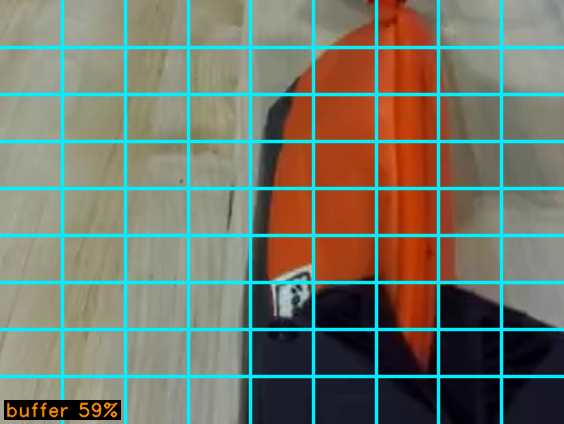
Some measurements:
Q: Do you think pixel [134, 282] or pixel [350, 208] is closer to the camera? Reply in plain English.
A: Of pixel [134, 282] and pixel [350, 208], the shallower in depth is pixel [350, 208].
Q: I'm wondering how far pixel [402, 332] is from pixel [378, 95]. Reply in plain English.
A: Pixel [402, 332] lies at a distance from pixel [378, 95] of about 9.0 centimeters.
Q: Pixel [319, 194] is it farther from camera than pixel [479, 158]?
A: no
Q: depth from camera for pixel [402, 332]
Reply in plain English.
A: Looking through the camera, pixel [402, 332] is about 16.7 centimeters away.
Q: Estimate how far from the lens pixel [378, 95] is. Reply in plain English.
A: The distance from the camera to pixel [378, 95] is 22.1 centimeters.
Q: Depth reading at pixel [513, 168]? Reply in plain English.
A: Pixel [513, 168] has a depth from the camera of 36.1 centimeters.
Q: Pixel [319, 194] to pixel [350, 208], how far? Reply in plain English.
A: The 3D distance between pixel [319, 194] and pixel [350, 208] comes to 1.7 centimeters.
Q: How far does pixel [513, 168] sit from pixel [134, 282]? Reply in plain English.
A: The real-world distance between pixel [134, 282] and pixel [513, 168] is approximately 22.0 centimeters.
